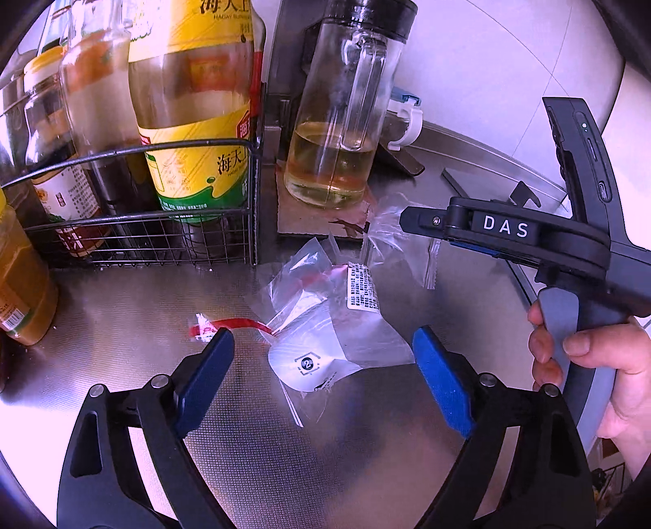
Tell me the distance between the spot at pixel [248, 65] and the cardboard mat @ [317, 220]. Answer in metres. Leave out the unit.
0.138
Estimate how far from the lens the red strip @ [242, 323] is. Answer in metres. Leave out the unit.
0.146
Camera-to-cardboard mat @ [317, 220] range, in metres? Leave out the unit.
0.211
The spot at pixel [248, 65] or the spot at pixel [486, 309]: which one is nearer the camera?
spot at pixel [248, 65]
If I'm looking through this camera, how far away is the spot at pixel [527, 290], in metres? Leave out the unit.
0.221
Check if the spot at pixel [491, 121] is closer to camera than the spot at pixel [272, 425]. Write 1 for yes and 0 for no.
0
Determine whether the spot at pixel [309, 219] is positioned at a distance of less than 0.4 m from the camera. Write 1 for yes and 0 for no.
1
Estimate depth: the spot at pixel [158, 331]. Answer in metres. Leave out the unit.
0.128
